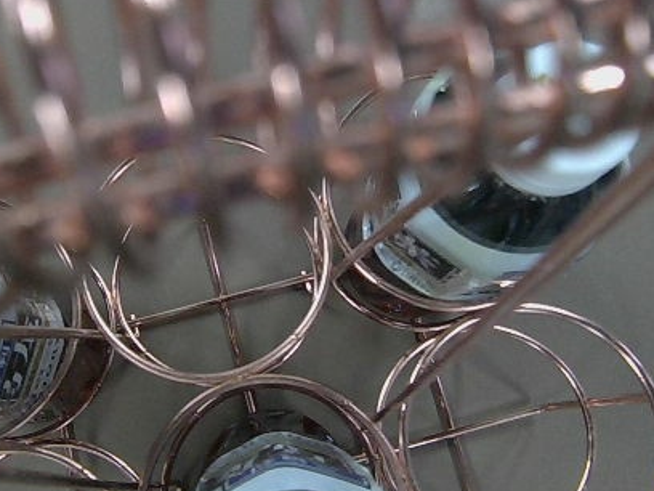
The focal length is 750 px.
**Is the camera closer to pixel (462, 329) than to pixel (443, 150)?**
Nope

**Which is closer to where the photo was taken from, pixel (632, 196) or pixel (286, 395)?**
Pixel (632, 196)

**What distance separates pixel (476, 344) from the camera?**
0.367 m

